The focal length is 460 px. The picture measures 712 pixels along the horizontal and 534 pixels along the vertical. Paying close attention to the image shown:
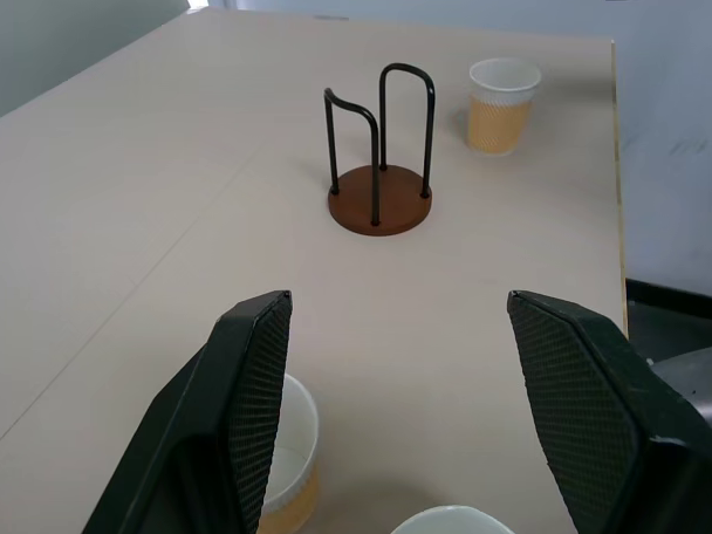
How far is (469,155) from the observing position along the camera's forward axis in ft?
1.625

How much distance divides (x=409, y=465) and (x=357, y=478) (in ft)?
0.108

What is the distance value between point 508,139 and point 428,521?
396mm

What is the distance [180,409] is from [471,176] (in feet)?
1.472

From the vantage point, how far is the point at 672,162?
0.878m

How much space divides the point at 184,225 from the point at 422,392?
0.285m

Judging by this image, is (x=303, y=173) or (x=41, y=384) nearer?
(x=41, y=384)

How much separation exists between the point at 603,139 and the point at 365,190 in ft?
0.882

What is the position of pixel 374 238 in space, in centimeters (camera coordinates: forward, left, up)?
(42.6, -1.7, 2.6)

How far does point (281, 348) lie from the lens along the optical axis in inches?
3.60

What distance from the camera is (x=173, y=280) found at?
40.8cm

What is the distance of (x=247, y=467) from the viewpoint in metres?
0.068

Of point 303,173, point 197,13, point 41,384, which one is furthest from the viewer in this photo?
point 197,13

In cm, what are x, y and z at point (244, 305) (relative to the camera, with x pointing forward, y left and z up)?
(9.1, 2.2, -0.8)

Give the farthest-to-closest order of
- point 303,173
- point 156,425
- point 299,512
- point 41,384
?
point 303,173 → point 41,384 → point 299,512 → point 156,425

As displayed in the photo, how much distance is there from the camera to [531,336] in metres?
0.093

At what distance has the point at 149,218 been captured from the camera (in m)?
0.465

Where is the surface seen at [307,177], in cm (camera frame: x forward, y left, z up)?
(49.0, 5.1, 9.5)

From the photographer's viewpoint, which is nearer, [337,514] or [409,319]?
[337,514]

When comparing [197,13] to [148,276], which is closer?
[148,276]

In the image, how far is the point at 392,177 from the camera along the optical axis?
470 mm

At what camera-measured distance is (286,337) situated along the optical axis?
0.096 metres

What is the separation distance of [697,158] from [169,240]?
3.069ft
